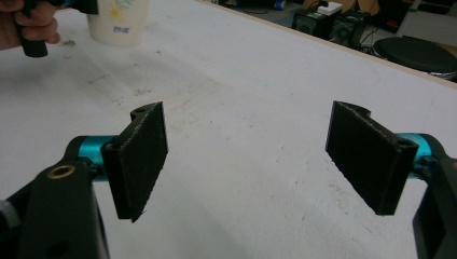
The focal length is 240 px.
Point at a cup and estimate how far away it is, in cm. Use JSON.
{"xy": [116, 25], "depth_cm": 24.9}
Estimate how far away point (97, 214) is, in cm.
5.4
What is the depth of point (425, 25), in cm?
139.5
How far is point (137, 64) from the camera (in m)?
0.351
